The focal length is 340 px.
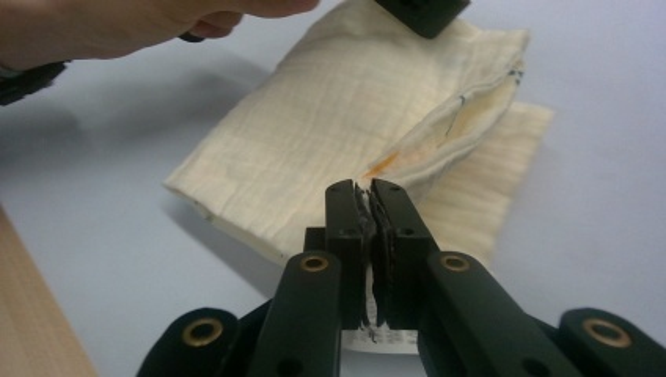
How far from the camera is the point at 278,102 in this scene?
0.188m

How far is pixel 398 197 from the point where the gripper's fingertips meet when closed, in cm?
2.0

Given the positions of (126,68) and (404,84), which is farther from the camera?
(126,68)

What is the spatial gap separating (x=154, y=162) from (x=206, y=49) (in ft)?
0.370

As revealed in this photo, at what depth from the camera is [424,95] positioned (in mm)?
172

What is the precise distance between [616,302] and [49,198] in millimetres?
295

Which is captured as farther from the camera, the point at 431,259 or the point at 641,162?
the point at 641,162

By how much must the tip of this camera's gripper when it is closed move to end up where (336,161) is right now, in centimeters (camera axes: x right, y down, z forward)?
(-0.7, -2.0, 5.6)

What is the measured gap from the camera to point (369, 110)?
174 millimetres

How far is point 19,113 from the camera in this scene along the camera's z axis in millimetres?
242

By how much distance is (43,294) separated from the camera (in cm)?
16.8

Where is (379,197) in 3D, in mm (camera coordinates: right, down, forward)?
(13, 3, 97)

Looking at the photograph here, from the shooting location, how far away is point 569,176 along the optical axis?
0.584 ft

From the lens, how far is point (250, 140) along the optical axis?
0.182 metres

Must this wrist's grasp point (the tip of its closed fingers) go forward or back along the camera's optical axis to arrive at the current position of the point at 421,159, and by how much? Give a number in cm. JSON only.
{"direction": "forward", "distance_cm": 2.9}

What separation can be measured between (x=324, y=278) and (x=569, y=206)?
15.7 centimetres

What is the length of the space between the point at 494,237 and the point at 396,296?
105 mm

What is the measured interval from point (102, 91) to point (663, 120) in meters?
0.364

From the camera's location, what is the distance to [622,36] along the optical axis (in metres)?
0.236

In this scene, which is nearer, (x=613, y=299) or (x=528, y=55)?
(x=613, y=299)

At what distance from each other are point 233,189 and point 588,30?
26.9cm

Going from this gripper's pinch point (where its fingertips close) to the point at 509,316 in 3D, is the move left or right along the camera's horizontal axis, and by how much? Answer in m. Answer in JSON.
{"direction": "right", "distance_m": 0.020}

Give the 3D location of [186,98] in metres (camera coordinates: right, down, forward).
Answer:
(-0.103, -0.063, 0.239)

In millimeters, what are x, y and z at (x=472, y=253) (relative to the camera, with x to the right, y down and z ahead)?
(64, 30, 156)

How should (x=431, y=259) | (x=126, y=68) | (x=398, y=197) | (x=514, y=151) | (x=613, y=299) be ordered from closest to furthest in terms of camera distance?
(x=431, y=259), (x=398, y=197), (x=613, y=299), (x=514, y=151), (x=126, y=68)

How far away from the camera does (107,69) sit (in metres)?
0.263

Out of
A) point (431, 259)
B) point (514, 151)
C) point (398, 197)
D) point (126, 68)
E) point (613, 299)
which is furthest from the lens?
point (126, 68)
